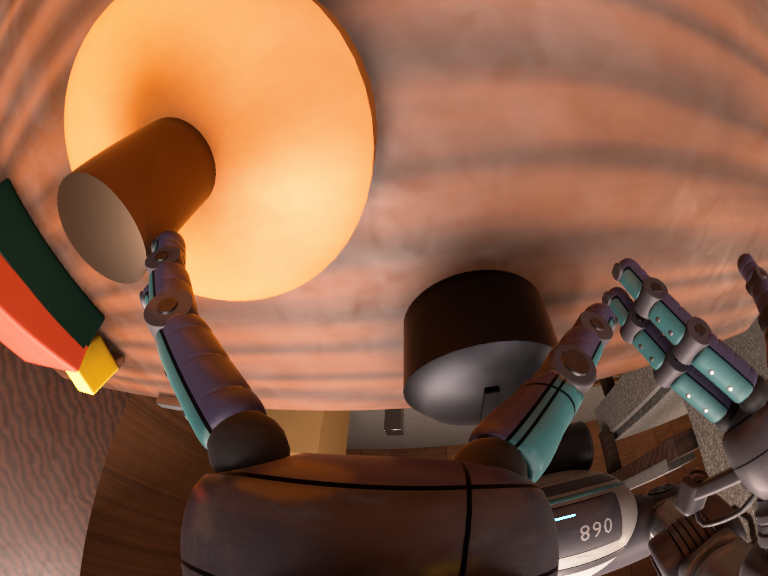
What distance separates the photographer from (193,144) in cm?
8.8

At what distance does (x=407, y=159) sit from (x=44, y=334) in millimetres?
320

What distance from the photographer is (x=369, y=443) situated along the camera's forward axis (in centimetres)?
265.3

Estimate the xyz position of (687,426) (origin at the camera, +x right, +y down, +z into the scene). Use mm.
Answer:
(3274, 1494, 1890)

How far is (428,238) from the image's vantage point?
0.153 m

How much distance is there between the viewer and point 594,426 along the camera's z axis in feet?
7.726

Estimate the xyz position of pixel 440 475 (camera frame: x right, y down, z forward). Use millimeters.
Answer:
(7, 23, 33)

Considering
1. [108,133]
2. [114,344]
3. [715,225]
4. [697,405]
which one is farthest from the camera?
[114,344]

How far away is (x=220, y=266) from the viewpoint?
140mm

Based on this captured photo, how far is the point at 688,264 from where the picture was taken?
148 mm

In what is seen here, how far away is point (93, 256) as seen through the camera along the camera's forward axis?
0.228ft

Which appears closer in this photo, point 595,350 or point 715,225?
point 595,350

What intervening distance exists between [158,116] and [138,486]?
241.6cm

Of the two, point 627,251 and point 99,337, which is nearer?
point 627,251

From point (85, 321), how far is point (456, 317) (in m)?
0.326

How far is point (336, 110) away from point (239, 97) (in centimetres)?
3.6

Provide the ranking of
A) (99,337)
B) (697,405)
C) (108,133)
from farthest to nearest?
(99,337) → (108,133) → (697,405)

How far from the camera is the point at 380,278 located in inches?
6.81

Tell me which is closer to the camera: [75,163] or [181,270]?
[181,270]

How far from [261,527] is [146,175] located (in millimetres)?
93

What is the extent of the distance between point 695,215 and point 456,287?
0.175m

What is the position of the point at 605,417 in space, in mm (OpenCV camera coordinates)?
(1140, 666, 1193)

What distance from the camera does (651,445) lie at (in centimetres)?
196.3
